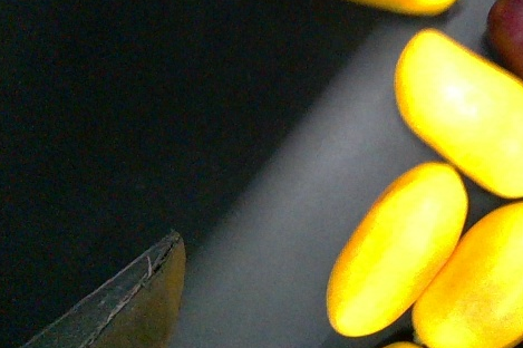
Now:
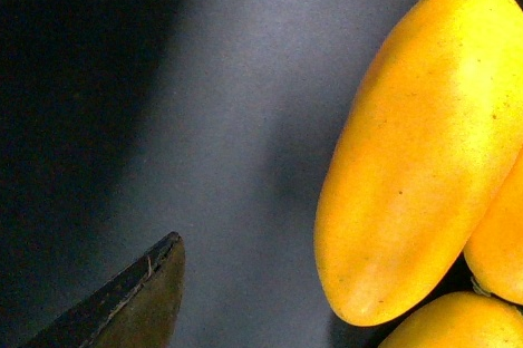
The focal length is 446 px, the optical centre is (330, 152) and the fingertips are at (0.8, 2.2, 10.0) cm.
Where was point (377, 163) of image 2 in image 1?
[372, 242]
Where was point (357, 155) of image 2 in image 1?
[363, 236]
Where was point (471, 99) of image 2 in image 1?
[424, 221]
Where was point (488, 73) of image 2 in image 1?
[436, 210]
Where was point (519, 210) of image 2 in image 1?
[444, 289]
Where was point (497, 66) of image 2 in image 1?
[441, 208]
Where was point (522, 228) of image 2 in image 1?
[445, 300]
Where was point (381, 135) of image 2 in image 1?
[377, 228]
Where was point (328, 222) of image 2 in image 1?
[340, 271]
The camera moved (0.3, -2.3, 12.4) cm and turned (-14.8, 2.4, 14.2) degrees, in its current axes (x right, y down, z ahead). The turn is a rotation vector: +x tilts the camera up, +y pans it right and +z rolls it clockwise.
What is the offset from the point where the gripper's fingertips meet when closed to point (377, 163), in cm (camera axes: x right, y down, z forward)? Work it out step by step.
Same point in image 1: (372, 242)
Lens distortion: small
With the camera's turn undone = (372, 242) rotated by (14.8, -2.4, -14.2) degrees = (359, 116)
Parallax in y = 116 - 163 = -47 px
Pixels from centre = 116 - 152 = -36 px
Depth = (focal length · move down - pixels from centre · move ahead) / parallax = (446 · (-2.3) - (-36) · 12.4) / (-47) = (-1025.8 - (-446.4)) / (-47) = -579.4 / (-47) = 12.3 cm
Right of the camera = (x - centre x) · depth / focal length = (377 - 330) · 12.3 / 446 = 1.3 cm
Down from the camera = (y - centre y) · depth / focal length = (163 - 152) · 12.3 / 446 = 0.3 cm
From the fingertips = (right, down, depth) - fingertips = (1.3, 0.3, 12.3) - (0.8, 2.2, 10.0) = (0.5, -1.9, 2.3) cm
Between the fingers? no
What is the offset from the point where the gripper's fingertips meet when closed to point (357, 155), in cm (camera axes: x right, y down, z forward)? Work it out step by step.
Same point in image 1: (363, 236)
Lens distortion: small
With the camera's turn undone = (363, 236) rotated by (14.8, -2.4, -14.2) degrees = (349, 113)
Parallax in y = 113 - 155 = -42 px
Pixels from centre = 113 - 152 = -39 px
Depth = (focal length · move down - pixels from centre · move ahead) / parallax = (446 · (-2.3) - (-39) · 12.4) / (-42) = (-1025.8 - (-483.6)) / (-42) = -542.2 / (-42) = 12.9 cm
Right of the camera = (x - centre x) · depth / focal length = (357 - 330) · 12.9 / 446 = 0.8 cm
Down from the camera = (y - centre y) · depth / focal length = (155 - 152) · 12.9 / 446 = 0.1 cm
From the fingertips = (right, down, depth) - fingertips = (0.8, 0.1, 12.9) - (0.8, 2.2, 10.0) = (0.0, -2.1, 2.9) cm
Between the fingers? no
